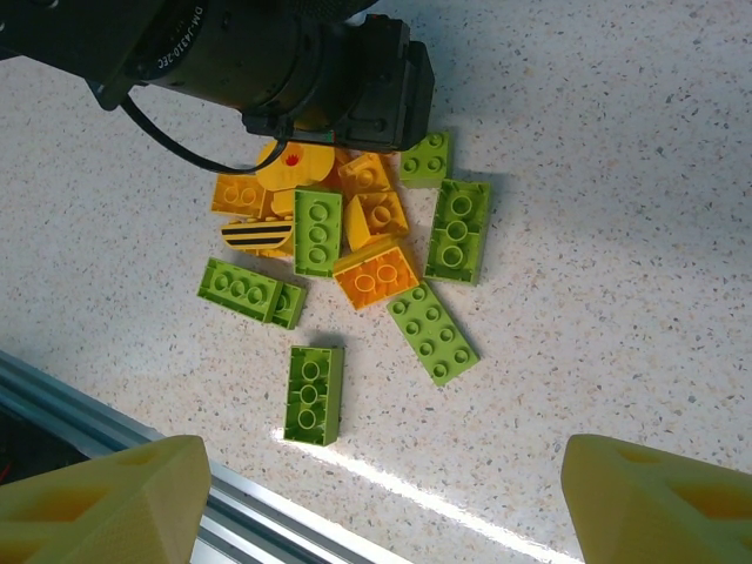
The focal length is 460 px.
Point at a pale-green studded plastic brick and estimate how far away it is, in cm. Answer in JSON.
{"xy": [427, 163], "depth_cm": 29.5}
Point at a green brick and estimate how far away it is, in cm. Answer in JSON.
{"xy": [427, 326], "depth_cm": 29.7}
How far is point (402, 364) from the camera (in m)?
0.310
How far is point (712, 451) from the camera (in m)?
0.245
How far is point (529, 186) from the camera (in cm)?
29.4
